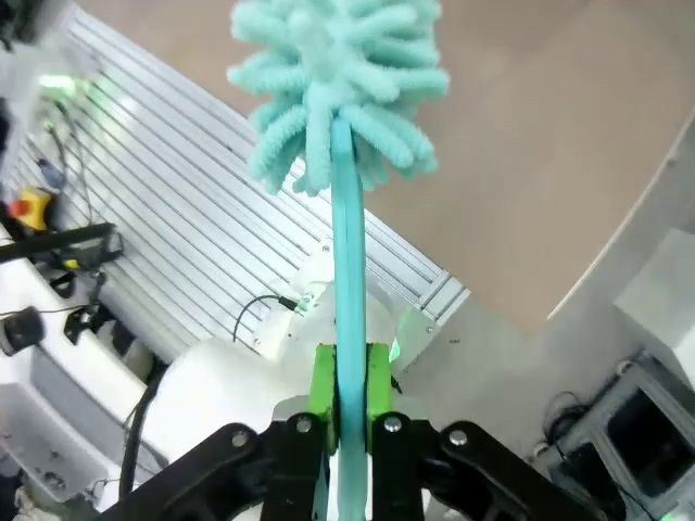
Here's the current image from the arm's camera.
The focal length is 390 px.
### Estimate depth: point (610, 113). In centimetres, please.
Somewhere near 38.2cm.

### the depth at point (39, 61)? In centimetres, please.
Around 52.1cm.

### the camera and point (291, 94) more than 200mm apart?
no

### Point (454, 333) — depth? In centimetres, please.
Somewhere near 136.5cm.

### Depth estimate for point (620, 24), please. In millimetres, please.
Approximately 348mm.

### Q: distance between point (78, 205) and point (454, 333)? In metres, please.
1.227m

